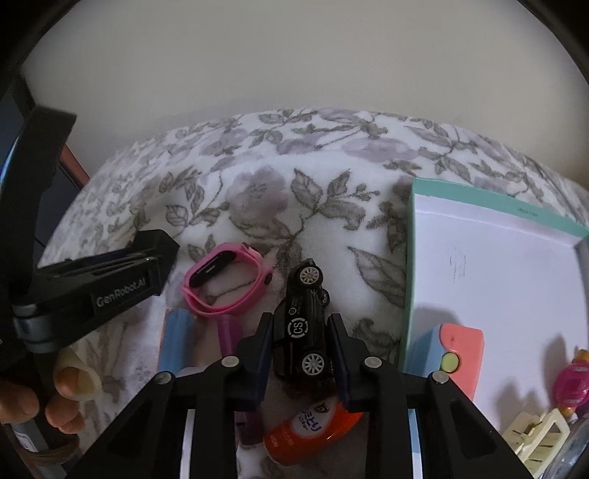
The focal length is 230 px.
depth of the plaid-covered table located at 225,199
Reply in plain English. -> I don't see a plaid-covered table.
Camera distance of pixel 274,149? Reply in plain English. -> Seen from the camera, pixel 274,149 lies at a depth of 232 millimeters.
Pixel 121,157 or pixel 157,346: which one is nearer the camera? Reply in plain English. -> In this photo, of pixel 121,157 and pixel 157,346, the one closer to the camera is pixel 157,346.
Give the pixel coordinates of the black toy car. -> 305,294
